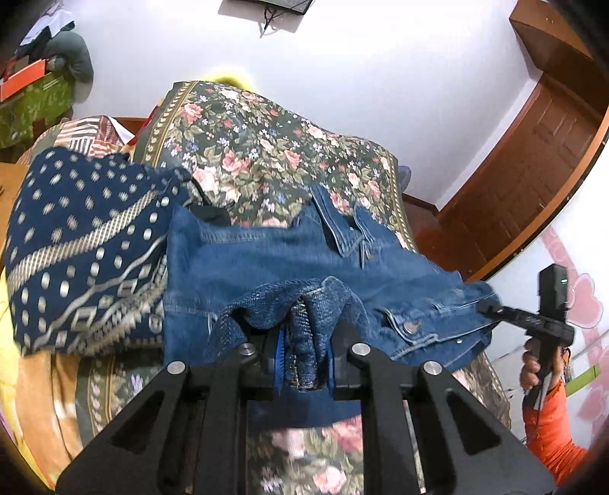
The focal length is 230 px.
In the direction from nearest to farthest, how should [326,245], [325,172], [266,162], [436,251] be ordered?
[326,245], [266,162], [325,172], [436,251]

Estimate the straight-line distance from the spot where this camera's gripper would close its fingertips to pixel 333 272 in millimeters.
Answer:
149

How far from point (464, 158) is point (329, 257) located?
6.983ft

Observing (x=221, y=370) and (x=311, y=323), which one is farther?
(x=311, y=323)

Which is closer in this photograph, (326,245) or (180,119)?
(326,245)

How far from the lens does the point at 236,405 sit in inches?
1.98

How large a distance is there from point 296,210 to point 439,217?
220.2 cm

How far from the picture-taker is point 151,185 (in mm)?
211

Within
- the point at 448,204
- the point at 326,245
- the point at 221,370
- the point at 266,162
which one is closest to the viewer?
the point at 221,370

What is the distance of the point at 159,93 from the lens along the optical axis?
888 mm

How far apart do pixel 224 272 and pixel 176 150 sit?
0.900ft

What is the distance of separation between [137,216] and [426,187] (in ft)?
7.26

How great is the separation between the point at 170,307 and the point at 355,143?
0.68m

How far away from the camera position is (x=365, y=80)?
1087 mm

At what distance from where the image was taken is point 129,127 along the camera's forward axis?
1.679ft

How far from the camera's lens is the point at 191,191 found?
1.129 feet

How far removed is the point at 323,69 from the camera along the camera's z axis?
1010 mm

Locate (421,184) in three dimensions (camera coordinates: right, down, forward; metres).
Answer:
(1.047, -0.548, 1.862)

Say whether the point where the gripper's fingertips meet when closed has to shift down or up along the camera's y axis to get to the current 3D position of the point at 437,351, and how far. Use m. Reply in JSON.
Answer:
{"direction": "down", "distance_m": 0.082}

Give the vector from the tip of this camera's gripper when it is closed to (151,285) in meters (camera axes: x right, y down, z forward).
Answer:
(-0.131, 0.000, 0.036)

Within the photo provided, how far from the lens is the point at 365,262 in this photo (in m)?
0.31

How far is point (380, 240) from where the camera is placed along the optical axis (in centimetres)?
35.4

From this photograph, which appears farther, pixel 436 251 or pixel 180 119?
pixel 436 251

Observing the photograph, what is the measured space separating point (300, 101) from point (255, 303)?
136.3cm

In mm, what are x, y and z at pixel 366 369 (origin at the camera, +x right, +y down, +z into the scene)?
(20, 41, 68)

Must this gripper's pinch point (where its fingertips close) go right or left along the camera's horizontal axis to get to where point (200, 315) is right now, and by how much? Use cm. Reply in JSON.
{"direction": "left", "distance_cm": 8.4}

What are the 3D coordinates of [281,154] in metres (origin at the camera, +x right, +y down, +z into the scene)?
(-0.055, -0.207, 0.505)
